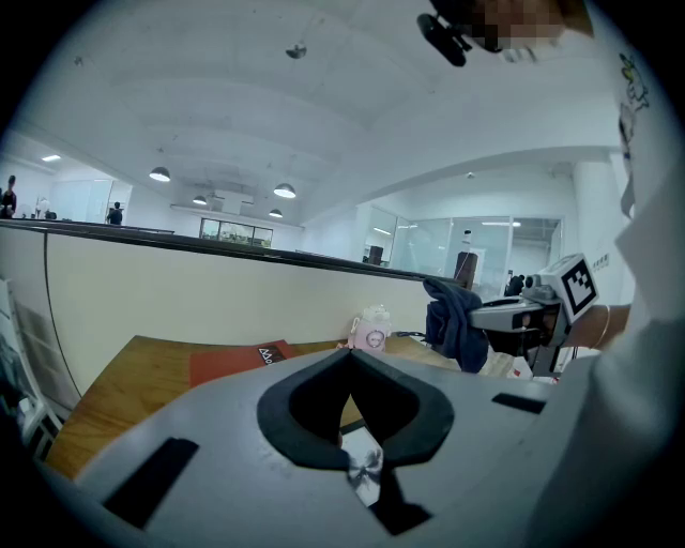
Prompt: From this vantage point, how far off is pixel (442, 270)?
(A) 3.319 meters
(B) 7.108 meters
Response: A

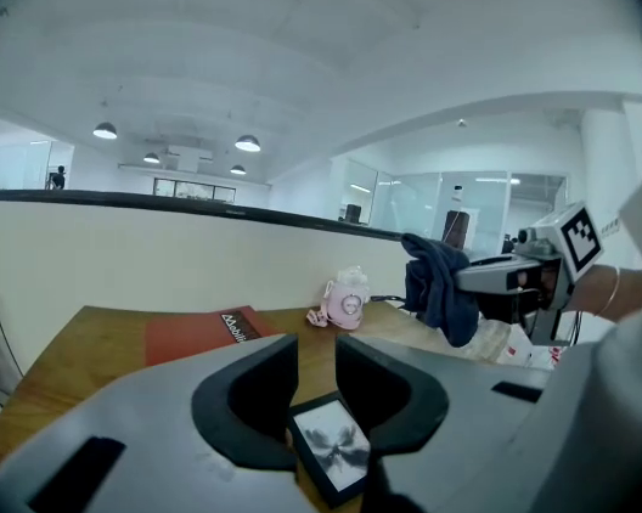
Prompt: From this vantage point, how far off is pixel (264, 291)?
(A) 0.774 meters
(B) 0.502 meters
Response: B

